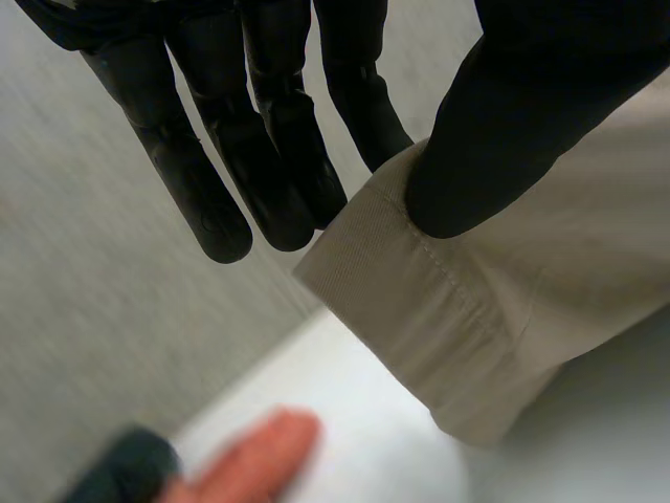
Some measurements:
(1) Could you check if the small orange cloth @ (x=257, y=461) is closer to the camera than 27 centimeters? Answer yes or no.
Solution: no
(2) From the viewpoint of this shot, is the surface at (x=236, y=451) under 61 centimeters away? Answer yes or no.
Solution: yes
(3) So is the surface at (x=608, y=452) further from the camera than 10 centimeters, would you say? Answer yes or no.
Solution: yes
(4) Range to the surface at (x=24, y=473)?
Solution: approx. 55.2 centimeters
